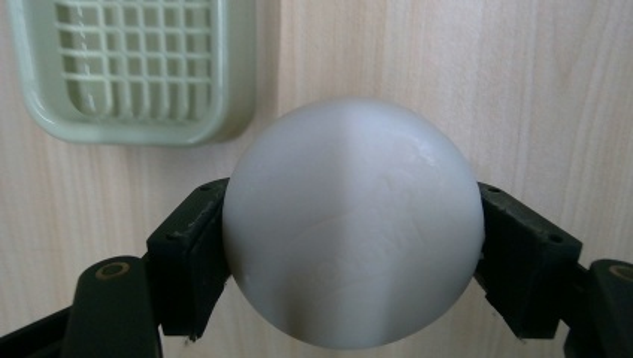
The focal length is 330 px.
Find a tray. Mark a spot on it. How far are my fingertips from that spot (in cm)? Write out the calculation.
Where the fingertips would meet: pixel (344, 200), depth ≈ 11.4 cm
Tray: pixel (141, 70), depth ≈ 13.6 cm
Forward = object depth − fingertip depth = 13.6 − 11.4 = 2.2 cm
Right of the fingertips ≈ -8.4 cm
Down from the fingertips ≈ -5.3 cm
Total distance = √(forward² + right² + down²) = √(2.2² + (-8.4)² + (-5.3)²) = 10.2 cm
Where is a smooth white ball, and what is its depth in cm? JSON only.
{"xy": [351, 224], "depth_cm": 7.1}
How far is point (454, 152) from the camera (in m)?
0.073
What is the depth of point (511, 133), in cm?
14.8
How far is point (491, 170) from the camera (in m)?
0.152
